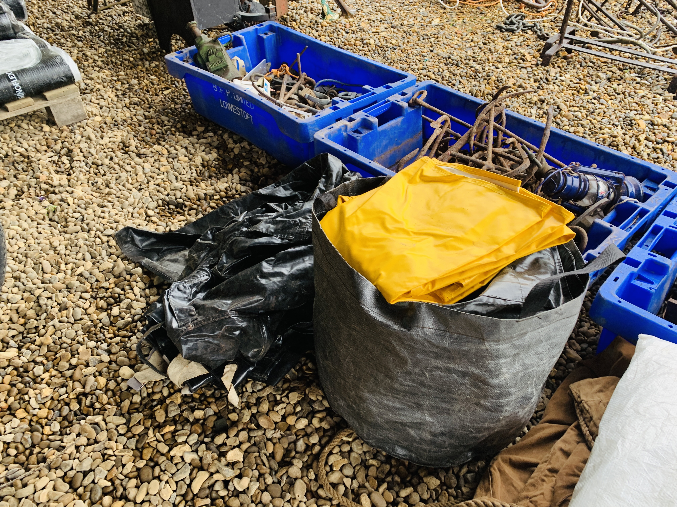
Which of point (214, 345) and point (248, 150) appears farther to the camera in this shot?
point (248, 150)

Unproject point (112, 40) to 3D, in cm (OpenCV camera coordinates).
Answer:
(-206, -195, 423)

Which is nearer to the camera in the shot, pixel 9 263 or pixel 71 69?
pixel 9 263

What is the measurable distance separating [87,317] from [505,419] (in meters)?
1.76

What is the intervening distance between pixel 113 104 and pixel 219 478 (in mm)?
2896

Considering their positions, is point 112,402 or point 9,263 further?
point 9,263

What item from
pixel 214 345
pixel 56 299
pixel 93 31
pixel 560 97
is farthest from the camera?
pixel 93 31

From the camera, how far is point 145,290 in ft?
7.16

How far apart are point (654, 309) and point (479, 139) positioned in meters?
1.28

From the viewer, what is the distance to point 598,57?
4066mm

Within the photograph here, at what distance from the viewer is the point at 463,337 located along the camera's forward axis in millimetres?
1208

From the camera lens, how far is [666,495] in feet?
3.35

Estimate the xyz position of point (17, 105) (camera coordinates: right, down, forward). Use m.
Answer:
(-2.00, -0.93, 2.89)

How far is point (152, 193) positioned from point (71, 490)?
1659 mm

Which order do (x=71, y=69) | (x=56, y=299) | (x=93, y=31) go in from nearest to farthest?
(x=56, y=299) < (x=71, y=69) < (x=93, y=31)

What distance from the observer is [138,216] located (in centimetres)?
257

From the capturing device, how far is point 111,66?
3.86m

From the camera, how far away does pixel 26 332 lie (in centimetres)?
200

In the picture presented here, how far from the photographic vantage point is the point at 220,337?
169 cm

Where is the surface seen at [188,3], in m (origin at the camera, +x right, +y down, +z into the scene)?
(-1.14, -1.91, 3.55)

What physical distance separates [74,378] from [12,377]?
0.79 ft

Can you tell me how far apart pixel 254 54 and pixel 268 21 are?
0.28 metres

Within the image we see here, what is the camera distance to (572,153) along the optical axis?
7.84 ft
